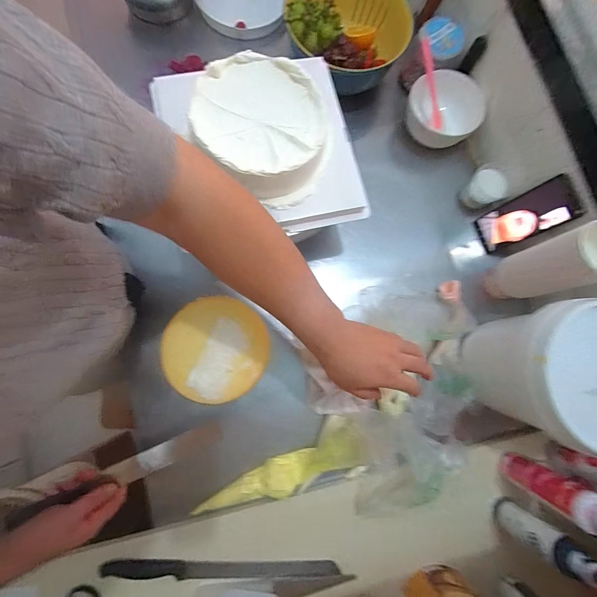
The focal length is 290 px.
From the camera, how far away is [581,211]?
1.497ft

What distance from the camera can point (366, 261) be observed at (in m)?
0.594

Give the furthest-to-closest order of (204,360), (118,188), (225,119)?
1. (204,360)
2. (225,119)
3. (118,188)

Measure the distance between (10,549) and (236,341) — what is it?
14.10 inches

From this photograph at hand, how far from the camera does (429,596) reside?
0.429 meters

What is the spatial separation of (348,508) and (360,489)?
3.7cm

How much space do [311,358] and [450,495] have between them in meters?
0.335

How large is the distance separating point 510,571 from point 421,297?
1.578 feet

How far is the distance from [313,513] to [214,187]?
20.67 inches

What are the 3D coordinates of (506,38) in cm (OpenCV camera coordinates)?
(38.6, -48.3, 53.7)

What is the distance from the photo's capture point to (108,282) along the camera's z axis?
0.347 metres

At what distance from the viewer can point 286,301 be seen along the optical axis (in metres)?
0.297

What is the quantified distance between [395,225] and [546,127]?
0.281 meters

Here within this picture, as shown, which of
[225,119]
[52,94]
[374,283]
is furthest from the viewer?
[374,283]

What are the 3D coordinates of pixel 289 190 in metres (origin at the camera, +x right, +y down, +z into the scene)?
(-0.012, -0.157, 0.420)

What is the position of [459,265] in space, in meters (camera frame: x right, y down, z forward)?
(0.348, -0.071, 0.627)

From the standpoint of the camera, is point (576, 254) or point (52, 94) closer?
point (52, 94)

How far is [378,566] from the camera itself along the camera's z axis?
0.468 m

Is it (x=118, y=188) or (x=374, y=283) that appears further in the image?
(x=374, y=283)

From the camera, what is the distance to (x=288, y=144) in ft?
1.284

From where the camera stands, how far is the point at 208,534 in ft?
1.529

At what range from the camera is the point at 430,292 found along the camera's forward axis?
0.563m

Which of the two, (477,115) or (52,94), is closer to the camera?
(52,94)
